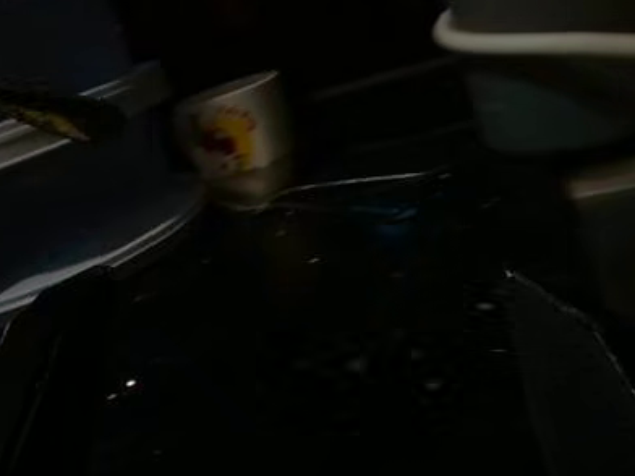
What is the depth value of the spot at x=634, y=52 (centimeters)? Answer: Around 34.0 cm
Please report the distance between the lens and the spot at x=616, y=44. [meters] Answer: Around 0.339 m
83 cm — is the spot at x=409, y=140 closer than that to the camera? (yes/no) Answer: Yes
